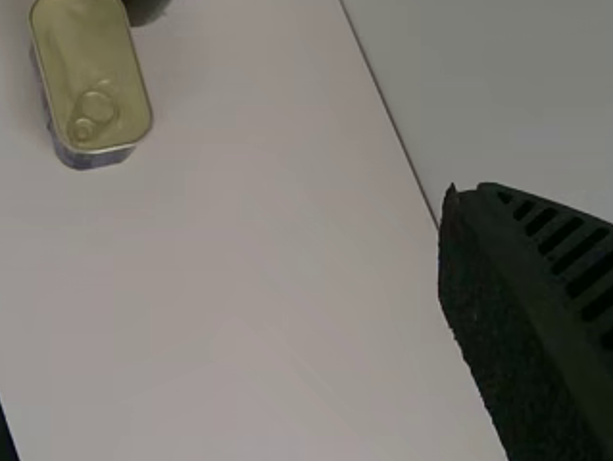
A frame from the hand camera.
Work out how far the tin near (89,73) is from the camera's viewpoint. around 413 mm
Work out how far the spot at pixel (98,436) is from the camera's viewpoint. around 421 mm
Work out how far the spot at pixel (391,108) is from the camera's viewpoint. around 541 mm
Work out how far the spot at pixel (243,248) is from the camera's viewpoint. around 476 mm
